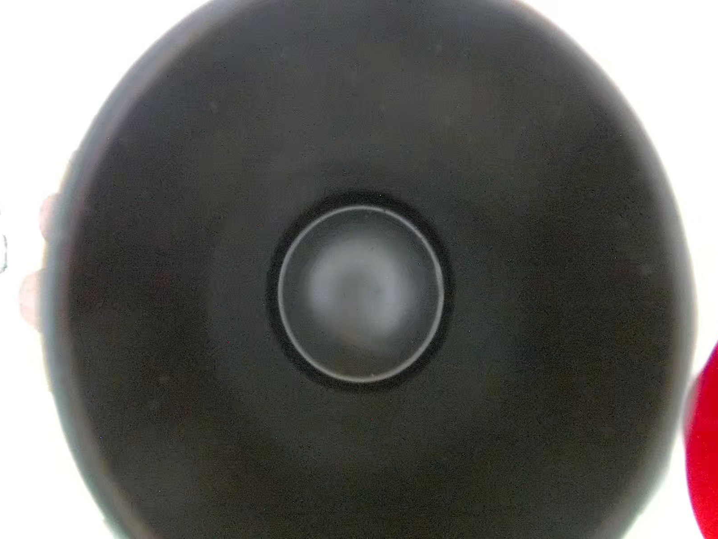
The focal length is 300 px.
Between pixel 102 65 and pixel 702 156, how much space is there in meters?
0.31

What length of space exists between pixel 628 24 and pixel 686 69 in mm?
39

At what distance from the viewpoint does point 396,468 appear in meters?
0.07

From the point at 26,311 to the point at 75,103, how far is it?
3.74 inches

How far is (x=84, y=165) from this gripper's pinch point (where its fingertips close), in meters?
0.09

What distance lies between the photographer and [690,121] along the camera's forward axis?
16.3 cm

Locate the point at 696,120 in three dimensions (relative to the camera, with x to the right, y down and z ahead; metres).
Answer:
(0.180, -0.074, 0.163)

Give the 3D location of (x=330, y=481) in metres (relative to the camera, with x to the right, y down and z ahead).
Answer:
(-0.007, 0.047, 0.070)

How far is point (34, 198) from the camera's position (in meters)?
0.15

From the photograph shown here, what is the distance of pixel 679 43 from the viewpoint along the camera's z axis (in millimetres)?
163

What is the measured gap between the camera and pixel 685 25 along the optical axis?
0.16m

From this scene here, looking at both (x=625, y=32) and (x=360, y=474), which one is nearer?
(x=360, y=474)

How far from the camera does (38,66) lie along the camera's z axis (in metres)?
0.15

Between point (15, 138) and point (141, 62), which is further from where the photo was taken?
point (15, 138)

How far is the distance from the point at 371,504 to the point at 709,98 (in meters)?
0.25

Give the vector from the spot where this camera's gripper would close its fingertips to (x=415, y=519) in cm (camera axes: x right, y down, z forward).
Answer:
(1.2, -0.5, -3.0)

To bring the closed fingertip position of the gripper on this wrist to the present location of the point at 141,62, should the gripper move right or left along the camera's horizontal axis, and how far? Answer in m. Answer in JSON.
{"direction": "left", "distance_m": 0.031}

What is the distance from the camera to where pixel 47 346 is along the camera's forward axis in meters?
0.04

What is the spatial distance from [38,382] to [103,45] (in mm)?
156

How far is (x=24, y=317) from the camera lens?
0.14 metres

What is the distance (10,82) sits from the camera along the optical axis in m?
0.15

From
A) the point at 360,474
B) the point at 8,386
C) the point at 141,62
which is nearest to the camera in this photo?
the point at 141,62

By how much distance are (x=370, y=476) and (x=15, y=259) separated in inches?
7.45

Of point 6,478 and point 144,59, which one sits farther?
point 6,478

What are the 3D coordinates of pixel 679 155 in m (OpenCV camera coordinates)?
(0.172, -0.057, 0.163)

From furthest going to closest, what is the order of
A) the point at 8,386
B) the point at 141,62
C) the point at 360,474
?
the point at 8,386, the point at 360,474, the point at 141,62

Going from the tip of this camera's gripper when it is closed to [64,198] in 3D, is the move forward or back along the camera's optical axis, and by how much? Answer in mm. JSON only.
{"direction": "back", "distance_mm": 48}
